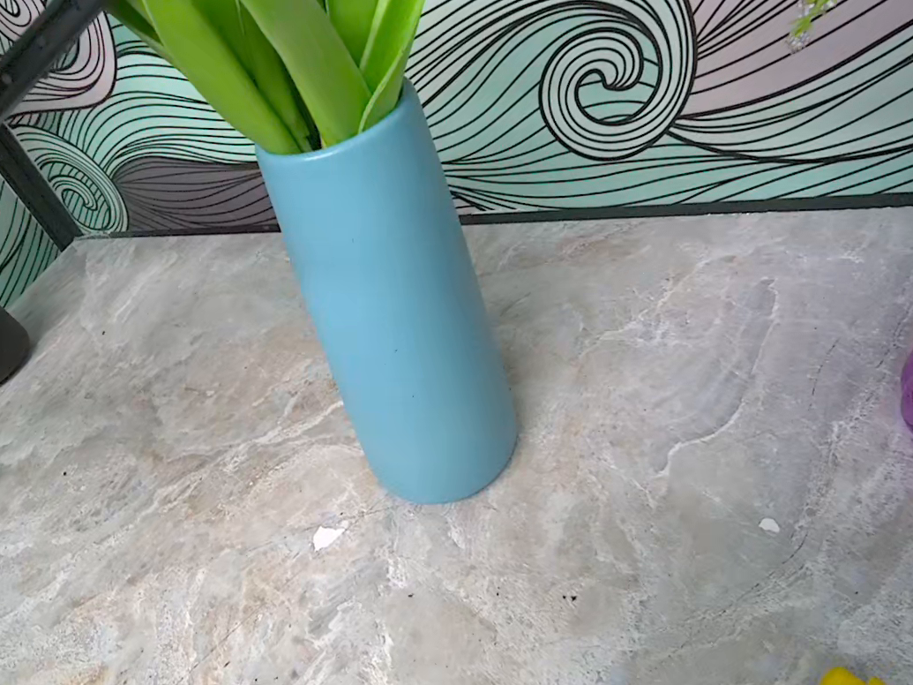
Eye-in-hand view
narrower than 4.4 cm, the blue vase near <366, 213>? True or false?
False

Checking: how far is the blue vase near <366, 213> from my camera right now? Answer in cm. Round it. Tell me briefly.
The camera sees the blue vase near <366, 213> at a depth of 25 cm.

